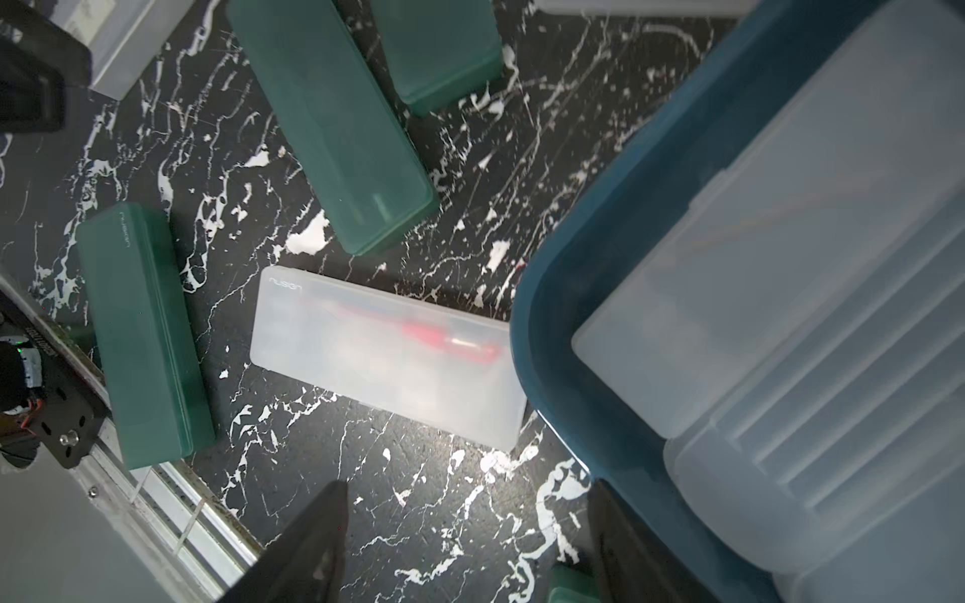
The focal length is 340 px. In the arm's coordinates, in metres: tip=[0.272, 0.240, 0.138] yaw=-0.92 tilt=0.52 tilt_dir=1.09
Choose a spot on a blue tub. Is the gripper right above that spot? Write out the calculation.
Blue tub: pixel (725, 103)
Going straight down, the gripper lands at: (514, 396)
Error right in the image: about 0.091 m
Error up in the image: about 0.128 m
Image right, in the arm's axes = (cos(yaw), sin(yaw)) = (cos(-0.92), sin(-0.92)) = (0.606, -0.796)
Image up, in the arm's axes = (-sin(yaw), cos(yaw)) = (0.796, 0.606)
Move = error right * image right + error up * image up = 0.091 * (0.606, -0.796) + 0.128 * (0.796, 0.606) = (0.157, 0.005) m
Goal = tip + move = (0.272, 0.240) + (0.157, 0.005) = (0.429, 0.245) m
Length of the move = sqrt(0.157^2 + 0.005^2) = 0.157 m
Lined up (within 0.02 m)? 0.157 >= 0.02, so no
